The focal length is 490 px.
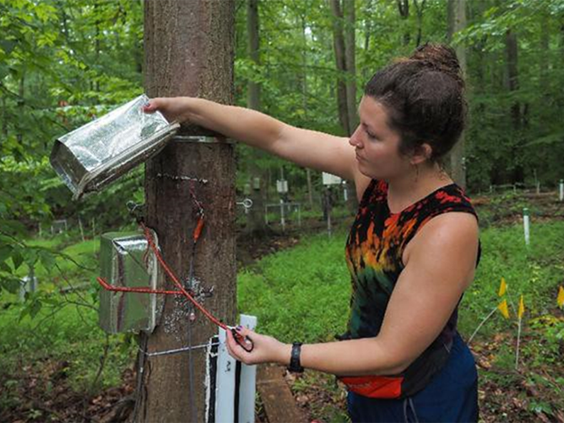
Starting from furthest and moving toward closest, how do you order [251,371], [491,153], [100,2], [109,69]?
1. [491,153]
2. [109,69]
3. [100,2]
4. [251,371]

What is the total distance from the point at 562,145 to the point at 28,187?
21024 mm

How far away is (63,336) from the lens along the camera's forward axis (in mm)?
5805

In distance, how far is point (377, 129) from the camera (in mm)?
1423

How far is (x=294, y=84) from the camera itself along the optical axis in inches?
807

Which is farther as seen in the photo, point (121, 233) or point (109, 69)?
point (109, 69)

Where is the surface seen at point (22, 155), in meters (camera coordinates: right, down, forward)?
(-1.84, -0.40, 3.56)

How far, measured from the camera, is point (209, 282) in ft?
5.79

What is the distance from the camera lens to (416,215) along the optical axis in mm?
1454

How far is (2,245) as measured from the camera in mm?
2698

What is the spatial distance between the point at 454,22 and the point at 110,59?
28.5ft

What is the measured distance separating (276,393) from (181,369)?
1.60 metres

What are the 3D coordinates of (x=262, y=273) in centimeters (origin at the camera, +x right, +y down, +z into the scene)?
(-35, 112, 897)

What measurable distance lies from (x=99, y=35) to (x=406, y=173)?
9143 mm

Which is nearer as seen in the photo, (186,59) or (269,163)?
(186,59)

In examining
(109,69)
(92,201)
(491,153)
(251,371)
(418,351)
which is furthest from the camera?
(491,153)

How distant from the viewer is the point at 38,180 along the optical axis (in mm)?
4527

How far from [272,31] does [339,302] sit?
9653mm

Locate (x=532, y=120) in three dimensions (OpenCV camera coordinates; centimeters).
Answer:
(1073, -391, 2092)

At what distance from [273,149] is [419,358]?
92 centimetres

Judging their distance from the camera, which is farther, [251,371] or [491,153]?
[491,153]

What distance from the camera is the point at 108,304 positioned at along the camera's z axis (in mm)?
1600

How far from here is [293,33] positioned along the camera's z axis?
22619 millimetres
